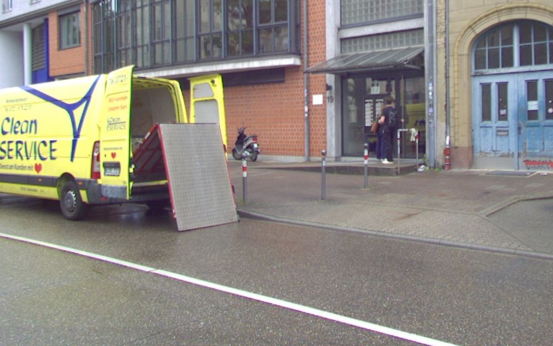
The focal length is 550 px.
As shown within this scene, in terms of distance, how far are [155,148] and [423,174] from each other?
747cm

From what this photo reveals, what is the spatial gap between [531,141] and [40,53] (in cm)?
3029

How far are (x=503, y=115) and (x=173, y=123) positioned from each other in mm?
8283

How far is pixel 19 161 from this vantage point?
428 inches

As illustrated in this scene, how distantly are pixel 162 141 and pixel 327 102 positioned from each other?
8779 mm

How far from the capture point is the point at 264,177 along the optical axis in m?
14.6

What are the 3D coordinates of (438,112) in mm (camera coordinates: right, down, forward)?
(4332, -1570, 14490)

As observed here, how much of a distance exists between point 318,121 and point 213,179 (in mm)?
8567

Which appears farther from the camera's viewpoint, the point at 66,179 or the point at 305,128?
the point at 305,128

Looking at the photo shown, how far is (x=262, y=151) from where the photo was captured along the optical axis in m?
19.0

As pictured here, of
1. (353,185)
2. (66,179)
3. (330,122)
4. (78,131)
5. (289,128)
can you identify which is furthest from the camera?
(289,128)

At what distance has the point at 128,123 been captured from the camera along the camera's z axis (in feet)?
27.7

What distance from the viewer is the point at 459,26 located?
45.6 ft

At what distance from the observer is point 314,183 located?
13.1 metres

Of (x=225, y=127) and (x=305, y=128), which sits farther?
(x=305, y=128)

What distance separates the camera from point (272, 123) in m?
18.6

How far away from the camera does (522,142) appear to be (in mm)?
13367

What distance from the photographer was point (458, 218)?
8.57 meters

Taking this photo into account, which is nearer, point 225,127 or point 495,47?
point 225,127

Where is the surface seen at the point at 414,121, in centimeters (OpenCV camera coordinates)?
(437, -160, 1724)

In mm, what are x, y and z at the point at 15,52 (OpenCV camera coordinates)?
(-16068, -7273, 34406)

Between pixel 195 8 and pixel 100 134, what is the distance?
1617cm

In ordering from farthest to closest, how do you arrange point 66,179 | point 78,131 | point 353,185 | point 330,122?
point 330,122 → point 353,185 → point 66,179 → point 78,131
